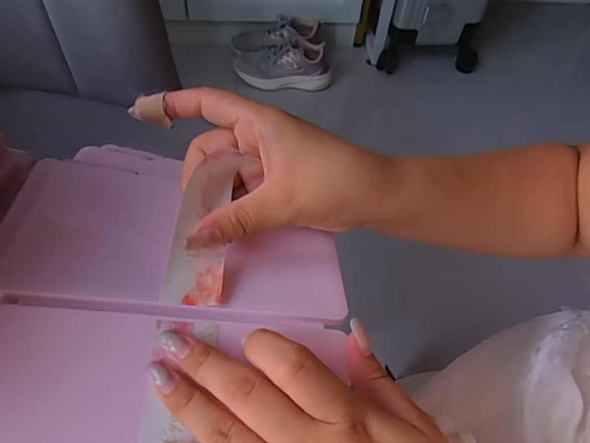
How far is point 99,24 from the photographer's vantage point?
1.125 feet

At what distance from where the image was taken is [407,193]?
24.6 cm

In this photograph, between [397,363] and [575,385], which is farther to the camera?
[397,363]

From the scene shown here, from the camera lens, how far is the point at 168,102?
0.242 m

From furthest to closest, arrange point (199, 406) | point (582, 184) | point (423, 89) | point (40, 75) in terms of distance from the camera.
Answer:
1. point (423, 89)
2. point (40, 75)
3. point (582, 184)
4. point (199, 406)

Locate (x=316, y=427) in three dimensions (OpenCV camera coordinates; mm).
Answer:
(9, 83, 170)

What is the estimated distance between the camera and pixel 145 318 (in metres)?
0.208

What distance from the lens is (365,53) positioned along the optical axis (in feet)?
4.497

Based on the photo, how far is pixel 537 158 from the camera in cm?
31.0

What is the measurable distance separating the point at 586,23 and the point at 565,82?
8.05 inches

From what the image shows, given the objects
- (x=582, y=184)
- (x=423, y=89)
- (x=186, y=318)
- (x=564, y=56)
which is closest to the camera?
(x=186, y=318)

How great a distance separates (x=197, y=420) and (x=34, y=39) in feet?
1.131

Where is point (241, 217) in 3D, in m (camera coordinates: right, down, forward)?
(-0.028, -0.002, 0.229)

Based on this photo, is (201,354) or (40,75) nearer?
(201,354)

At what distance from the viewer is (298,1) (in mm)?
1232

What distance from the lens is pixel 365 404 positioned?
0.596ft

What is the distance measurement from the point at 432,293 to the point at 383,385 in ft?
1.789

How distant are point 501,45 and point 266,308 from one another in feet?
5.119

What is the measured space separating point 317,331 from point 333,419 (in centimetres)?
6.0

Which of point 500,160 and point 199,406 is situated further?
point 500,160

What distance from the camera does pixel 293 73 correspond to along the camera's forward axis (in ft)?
3.823

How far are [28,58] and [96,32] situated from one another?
0.077 metres

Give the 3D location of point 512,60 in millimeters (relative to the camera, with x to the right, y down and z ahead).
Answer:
(769, -567, 1511)
